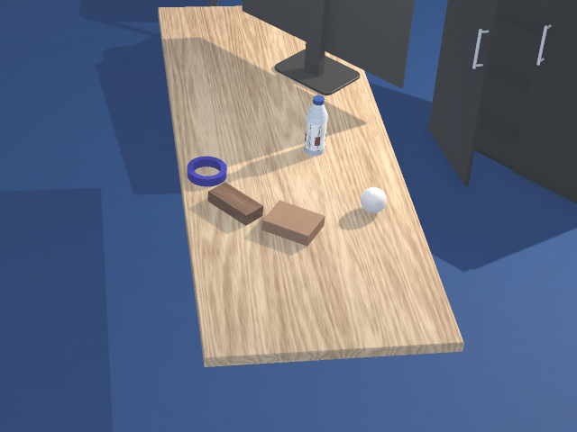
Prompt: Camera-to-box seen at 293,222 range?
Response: around 3.14 m

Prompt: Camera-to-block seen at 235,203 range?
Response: around 3.19 m

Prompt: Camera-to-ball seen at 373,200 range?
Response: around 3.20 m

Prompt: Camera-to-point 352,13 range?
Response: around 3.57 m

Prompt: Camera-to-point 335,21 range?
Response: around 3.63 m

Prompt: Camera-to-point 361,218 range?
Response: around 3.22 m

